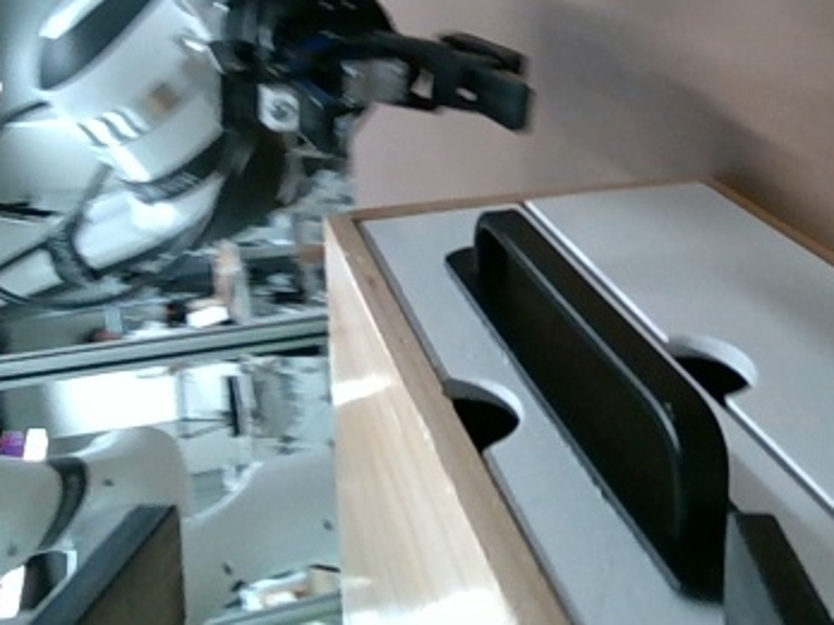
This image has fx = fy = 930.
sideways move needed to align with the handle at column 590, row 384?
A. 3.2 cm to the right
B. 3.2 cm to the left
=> A
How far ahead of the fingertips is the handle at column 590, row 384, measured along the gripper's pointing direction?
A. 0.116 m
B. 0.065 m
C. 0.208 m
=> A
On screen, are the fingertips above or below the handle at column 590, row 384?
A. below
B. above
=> A
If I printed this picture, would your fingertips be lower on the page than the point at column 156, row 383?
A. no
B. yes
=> B
